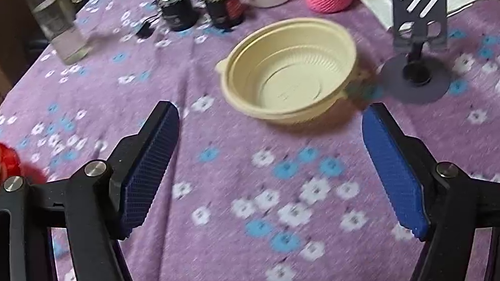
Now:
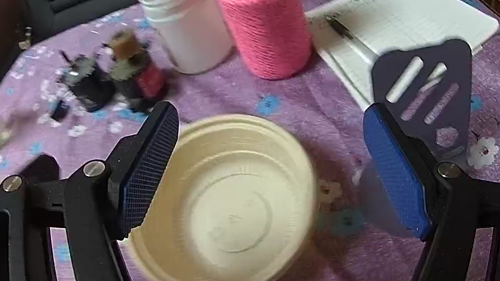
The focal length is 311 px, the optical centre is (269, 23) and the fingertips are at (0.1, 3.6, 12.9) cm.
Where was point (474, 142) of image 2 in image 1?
[458, 55]
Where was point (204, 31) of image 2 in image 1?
out of view
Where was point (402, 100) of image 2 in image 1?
out of view
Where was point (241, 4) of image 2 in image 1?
out of view
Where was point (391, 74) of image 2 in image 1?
out of view
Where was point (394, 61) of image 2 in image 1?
out of view
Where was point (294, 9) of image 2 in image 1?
out of view
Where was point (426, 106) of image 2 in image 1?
[421, 5]
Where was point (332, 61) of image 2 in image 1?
[369, 3]
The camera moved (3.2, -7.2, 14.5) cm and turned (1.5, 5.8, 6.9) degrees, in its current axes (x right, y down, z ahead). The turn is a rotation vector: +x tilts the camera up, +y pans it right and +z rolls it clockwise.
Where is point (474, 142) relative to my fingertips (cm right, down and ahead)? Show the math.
In image 1: (458, 55)
Lens distortion: too large to triangulate
Estimated depth ≈ 19.6 cm
Right of the camera ≈ 16.4 cm
Down from the camera ≈ 9.5 cm
From the fingertips = (right, down, depth) - fingertips = (16.4, 9.5, 19.6) - (0.1, 3.6, 12.9) = (16.3, 5.9, 6.7) cm
Between the fingers? no
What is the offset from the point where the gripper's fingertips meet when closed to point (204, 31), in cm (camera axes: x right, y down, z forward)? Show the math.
In image 1: out of view, so can't triangulate
Estimated depth ≈ 35.3 cm
Right of the camera ≈ -7.6 cm
Down from the camera ≈ 0.9 cm
From the fingertips = (right, down, depth) - fingertips = (-7.6, 0.9, 35.3) - (0.1, 3.6, 12.9) = (-7.7, -2.7, 22.4) cm
Between the fingers? no
